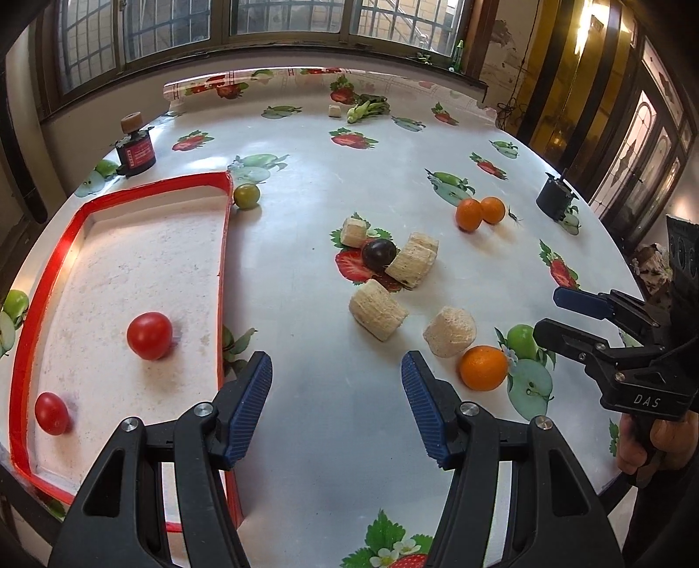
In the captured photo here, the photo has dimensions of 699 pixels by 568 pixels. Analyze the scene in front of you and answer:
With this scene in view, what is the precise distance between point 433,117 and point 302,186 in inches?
19.55

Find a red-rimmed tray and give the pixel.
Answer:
(219, 244)

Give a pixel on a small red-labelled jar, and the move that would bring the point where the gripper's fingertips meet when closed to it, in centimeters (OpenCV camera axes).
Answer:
(136, 152), offset (-28.5, -22.6, 14.0)

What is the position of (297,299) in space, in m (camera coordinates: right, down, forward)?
(-0.028, 0.010, 0.199)

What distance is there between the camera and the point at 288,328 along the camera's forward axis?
18.4 cm

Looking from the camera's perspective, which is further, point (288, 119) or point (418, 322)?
point (288, 119)

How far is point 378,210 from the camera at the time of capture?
0.274 metres

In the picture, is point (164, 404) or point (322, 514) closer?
point (322, 514)

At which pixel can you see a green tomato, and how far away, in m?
(246, 195), 0.244 m

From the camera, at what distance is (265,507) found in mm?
111

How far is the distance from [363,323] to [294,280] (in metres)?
0.066

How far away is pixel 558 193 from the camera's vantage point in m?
0.313

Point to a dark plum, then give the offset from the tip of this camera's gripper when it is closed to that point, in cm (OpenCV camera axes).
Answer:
(378, 252), offset (3.4, -6.1, 7.8)

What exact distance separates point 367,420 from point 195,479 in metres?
0.124

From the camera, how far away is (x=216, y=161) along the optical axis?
0.314 metres

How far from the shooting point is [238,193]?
9.52 inches

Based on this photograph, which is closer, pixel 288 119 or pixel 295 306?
pixel 295 306

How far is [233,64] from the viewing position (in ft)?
2.941

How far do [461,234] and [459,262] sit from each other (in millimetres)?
46

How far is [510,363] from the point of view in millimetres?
183

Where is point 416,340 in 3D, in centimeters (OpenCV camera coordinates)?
(5.9, 4.0, 18.8)
